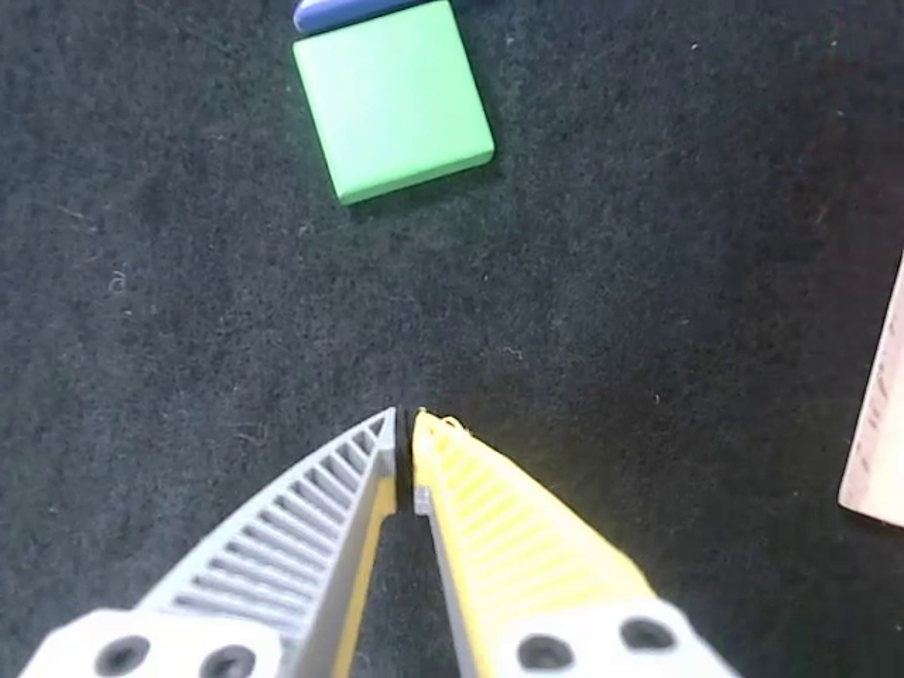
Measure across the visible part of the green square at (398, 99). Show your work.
True size ≈ 3.8 cm
Opposite edges: (316, 124), (472, 78)
Size in the image = sqrt((472 - 316)^2 + (124 - 78)^2) = 163 px
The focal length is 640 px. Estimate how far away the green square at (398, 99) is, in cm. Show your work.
Distance = focal length * true size / size in the image = 640 * 3.8 / 163 = 14.9 cm
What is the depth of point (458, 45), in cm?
15.1
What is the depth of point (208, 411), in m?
0.157
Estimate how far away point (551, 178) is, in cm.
15.8
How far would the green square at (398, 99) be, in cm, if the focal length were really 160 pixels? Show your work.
Distance = focal length * true size / size in the image = 160 * 3.8 / 163 = 3.7 cm
